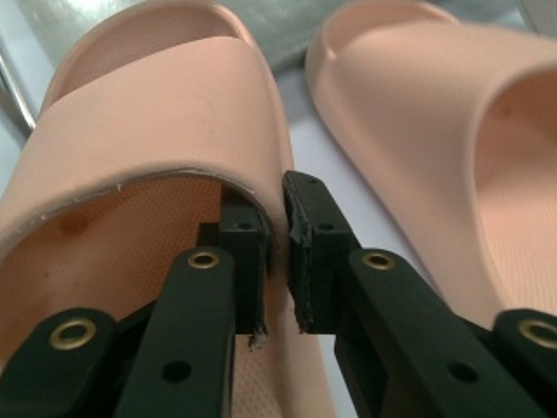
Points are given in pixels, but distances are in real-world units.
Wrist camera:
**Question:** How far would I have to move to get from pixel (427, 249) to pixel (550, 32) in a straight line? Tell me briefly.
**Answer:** The straight-line distance between pixel (427, 249) and pixel (550, 32) is 6.1 inches.

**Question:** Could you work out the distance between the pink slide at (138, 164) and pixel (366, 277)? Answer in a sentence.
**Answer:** The actual distance between the pink slide at (138, 164) and pixel (366, 277) is close to 2.3 inches.

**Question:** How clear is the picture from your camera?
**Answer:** It is somewhat soft and grainy, but the main objects are easy to make out.

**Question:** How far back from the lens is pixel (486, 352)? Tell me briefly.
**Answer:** The distance from the camera to pixel (486, 352) is 2.2 inches.

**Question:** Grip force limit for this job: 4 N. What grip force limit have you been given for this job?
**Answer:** 4 N

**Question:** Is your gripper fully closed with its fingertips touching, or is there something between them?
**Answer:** Closed on a slipper's strap

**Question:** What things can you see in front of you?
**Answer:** Two peach-pink slip-on sandals on a pale surface, a shiny grey metallic-looking surface behind them, and black gripper fingers.

